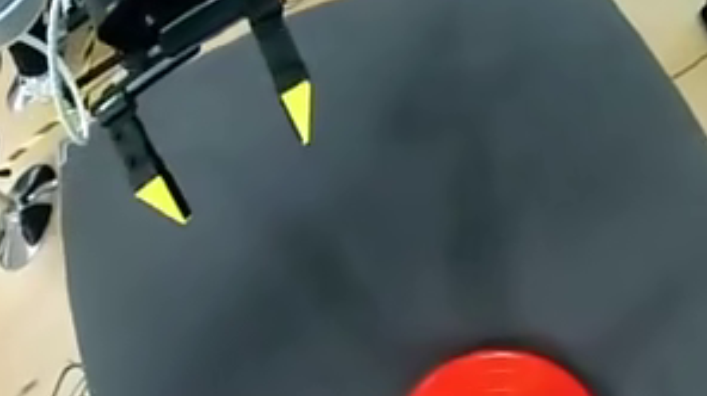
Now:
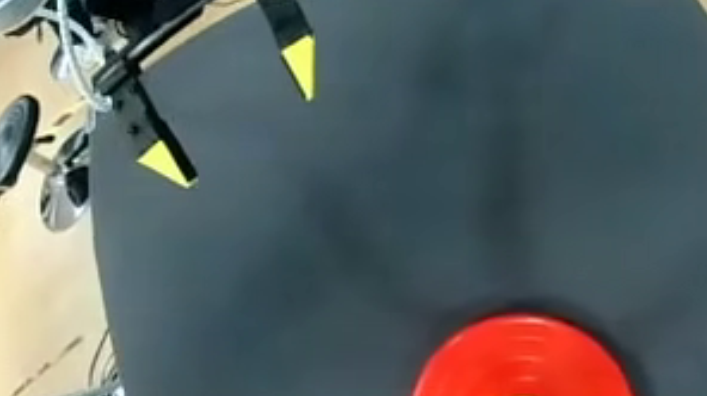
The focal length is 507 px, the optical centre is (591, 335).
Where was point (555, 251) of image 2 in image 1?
[525, 287]
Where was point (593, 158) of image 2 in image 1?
[557, 199]
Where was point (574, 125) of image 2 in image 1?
[538, 168]
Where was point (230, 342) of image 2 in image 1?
[209, 379]
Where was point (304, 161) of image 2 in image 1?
[280, 200]
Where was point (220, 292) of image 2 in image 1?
[198, 329]
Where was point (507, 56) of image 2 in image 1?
[474, 101]
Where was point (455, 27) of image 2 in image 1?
[424, 72]
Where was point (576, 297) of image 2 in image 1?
[547, 329]
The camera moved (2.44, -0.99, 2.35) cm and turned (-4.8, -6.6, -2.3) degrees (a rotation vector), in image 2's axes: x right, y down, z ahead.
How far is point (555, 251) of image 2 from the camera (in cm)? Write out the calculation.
Same point in image 1: (525, 287)
Lens distortion: small
Corrected for the turn = (525, 287) rotated by (4.8, 6.6, 2.3) degrees = (586, 243)
Disparity in x = 586 - 555 = 31 px
Pixels from centre = 586 - 591 = -5 px
Depth = (focal length * move right - pixels from centre * move ahead) / disparity = (507 * 2.44 - (-5) * 2.35) / 31 = (1237.08 - (-11.75)) / 31 = 1248.83 / 31 = 40.3 cm
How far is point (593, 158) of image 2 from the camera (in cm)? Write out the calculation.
Same point in image 1: (557, 199)
Lens distortion: too large to triangulate
Depth by eye: about 40.8 cm
